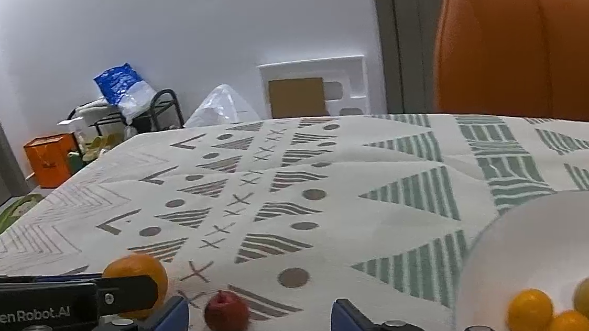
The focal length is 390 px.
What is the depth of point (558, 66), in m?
0.51
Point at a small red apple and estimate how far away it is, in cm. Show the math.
Location: (225, 313)
Edge pixels: (204, 310), (248, 316)
Size in the image = √((248 − 204)² + (316 − 310)²) = 44 px
Actual size ≈ 2.5 cm
Distance = focal length × actual size / size in the image = 390 × 2.5 / 44 = 22.2 cm
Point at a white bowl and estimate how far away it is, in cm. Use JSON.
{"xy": [551, 242], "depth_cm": 17.7}
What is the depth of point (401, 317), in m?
0.19
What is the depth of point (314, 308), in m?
0.21
